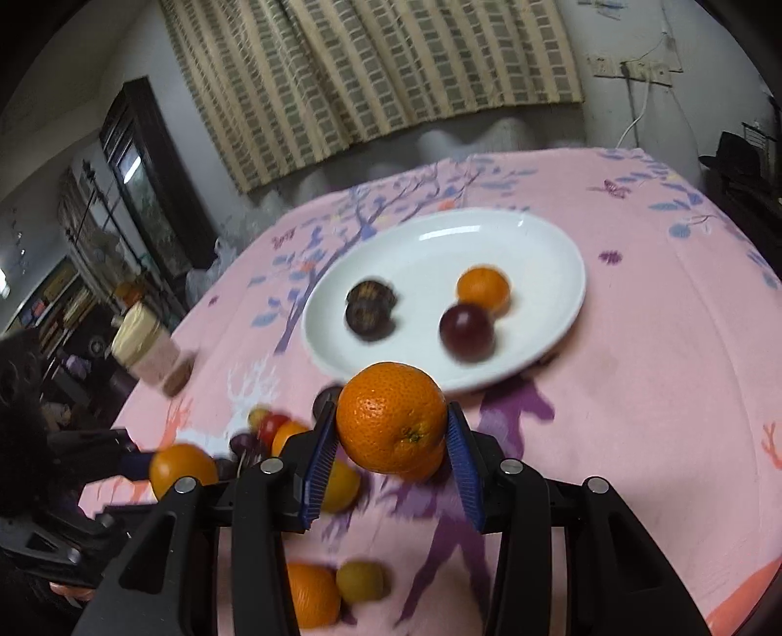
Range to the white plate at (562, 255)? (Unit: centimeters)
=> 22.8 centimeters.
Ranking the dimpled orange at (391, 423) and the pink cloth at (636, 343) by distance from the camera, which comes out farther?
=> The pink cloth.
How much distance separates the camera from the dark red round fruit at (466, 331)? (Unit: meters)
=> 0.189 meters.
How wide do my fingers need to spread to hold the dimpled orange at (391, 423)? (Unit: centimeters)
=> 4.2 centimeters.
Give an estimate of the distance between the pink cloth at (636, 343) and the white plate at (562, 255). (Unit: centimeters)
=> 10.3 centimeters.
